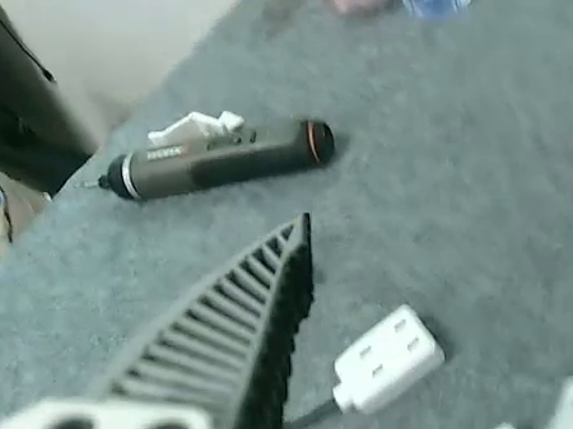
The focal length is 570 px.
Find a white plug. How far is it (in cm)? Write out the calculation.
Position in the image: (399, 353)
Edges: (335, 399), (427, 330)
Size in the image = √((427 − 335)² + (399 − 330)²) = 115 px
Physical size ≈ 5.6 cm
Distance from the camera = focal length × physical size / size in the image = 570 × 5.6 / 115 = 27.8 cm
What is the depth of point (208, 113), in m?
0.498
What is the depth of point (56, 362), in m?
0.359
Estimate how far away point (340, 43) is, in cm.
51.7
